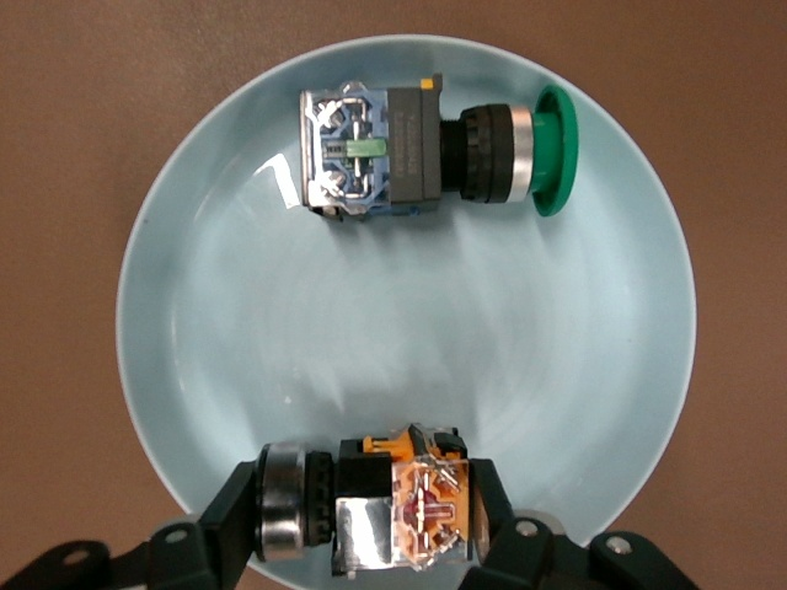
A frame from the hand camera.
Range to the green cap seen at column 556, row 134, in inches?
5.4 inches
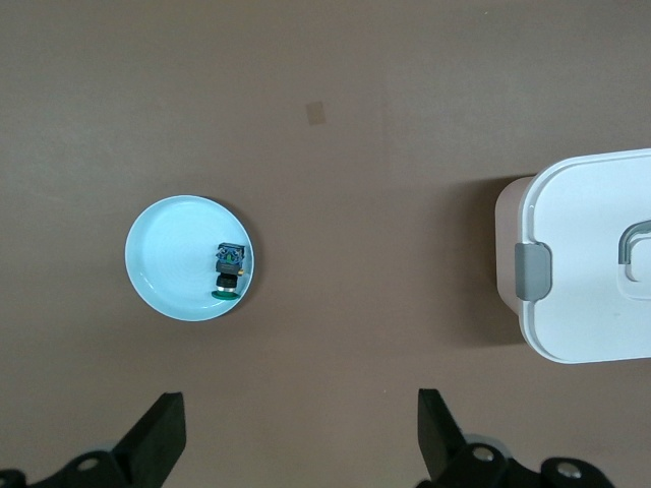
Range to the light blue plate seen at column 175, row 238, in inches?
22.7 inches
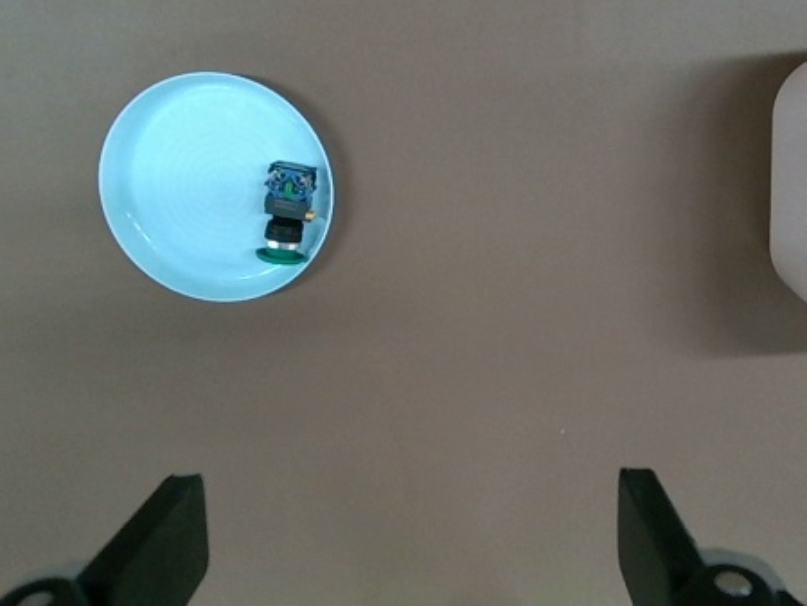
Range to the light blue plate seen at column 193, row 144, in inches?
22.0 inches
